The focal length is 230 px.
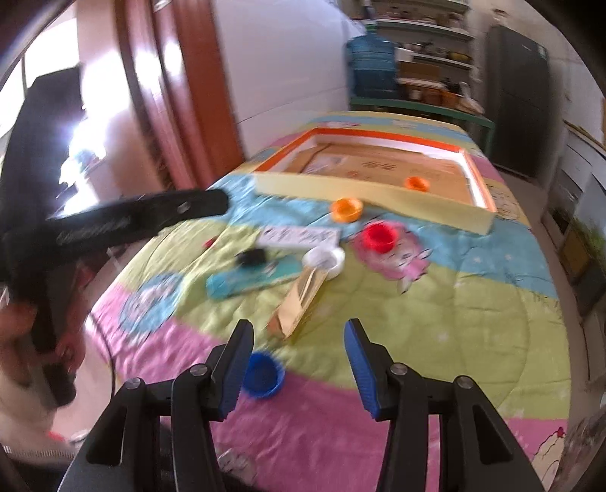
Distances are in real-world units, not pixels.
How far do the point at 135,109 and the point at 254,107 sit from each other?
27.4 centimetres

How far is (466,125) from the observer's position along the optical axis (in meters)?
1.457

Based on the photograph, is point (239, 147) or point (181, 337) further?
point (239, 147)

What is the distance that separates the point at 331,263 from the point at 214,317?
105 mm

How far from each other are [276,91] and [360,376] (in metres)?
0.592

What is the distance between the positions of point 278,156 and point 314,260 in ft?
0.702

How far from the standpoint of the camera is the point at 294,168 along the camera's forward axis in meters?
0.339

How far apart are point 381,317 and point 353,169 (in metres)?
0.235

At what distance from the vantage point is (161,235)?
0.885ft

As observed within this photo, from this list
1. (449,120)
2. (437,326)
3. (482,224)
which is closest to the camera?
(437,326)

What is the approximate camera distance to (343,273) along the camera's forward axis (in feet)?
0.625

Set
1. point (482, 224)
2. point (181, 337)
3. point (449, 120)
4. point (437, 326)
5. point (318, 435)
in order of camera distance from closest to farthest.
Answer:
point (318, 435) < point (437, 326) < point (181, 337) < point (482, 224) < point (449, 120)

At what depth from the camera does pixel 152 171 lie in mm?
442

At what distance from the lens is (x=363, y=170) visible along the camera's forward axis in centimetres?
30.5

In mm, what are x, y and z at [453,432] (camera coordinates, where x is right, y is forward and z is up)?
(48, 46, -52)

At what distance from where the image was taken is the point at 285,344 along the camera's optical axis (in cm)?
15.3

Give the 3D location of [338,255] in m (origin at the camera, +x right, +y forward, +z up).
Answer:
(0.031, 0.188, 0.008)

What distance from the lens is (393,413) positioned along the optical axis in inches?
2.37

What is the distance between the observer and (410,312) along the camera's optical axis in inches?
6.14

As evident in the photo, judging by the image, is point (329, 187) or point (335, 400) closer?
point (335, 400)

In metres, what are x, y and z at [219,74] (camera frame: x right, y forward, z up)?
(-0.142, 0.286, 0.334)

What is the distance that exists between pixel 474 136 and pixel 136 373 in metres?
2.690

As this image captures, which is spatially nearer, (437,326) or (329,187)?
(437,326)
